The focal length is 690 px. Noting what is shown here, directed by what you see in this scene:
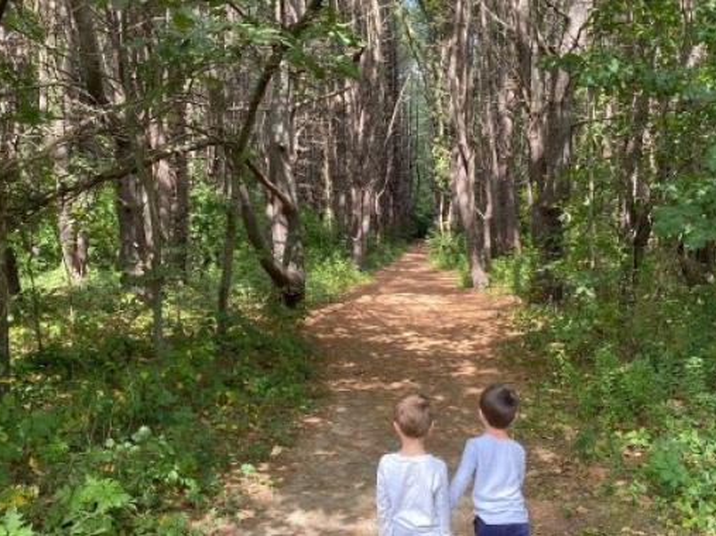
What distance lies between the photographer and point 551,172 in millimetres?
11180

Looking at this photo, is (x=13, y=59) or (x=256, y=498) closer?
(x=256, y=498)

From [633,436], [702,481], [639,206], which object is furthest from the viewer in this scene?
[639,206]

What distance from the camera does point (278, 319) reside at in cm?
1072

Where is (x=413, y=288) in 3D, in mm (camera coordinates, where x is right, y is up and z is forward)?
(1502, -557, 18725)

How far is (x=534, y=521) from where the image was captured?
510 cm

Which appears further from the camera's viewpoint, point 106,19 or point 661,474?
point 106,19

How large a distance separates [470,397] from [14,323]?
4.95m

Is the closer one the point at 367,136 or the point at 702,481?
the point at 702,481

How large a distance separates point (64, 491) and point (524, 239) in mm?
21128

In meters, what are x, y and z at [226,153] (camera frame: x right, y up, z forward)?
(-1.67, 1.47, 8.87)

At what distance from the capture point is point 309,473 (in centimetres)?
600

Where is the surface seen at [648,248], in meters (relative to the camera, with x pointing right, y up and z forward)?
(4.69, 0.31, 10.97)

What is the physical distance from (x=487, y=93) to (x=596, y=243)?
13.9 metres

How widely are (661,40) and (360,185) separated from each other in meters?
15.3

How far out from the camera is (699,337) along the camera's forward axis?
7.51 meters

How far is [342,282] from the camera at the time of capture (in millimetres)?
18055

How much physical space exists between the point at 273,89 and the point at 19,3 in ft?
20.7

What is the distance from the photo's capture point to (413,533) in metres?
3.24

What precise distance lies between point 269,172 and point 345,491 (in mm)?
8575

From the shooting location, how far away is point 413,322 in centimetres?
1264

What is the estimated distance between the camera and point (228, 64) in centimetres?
727

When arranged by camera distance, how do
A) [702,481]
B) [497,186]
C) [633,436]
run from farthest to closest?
[497,186] > [633,436] > [702,481]
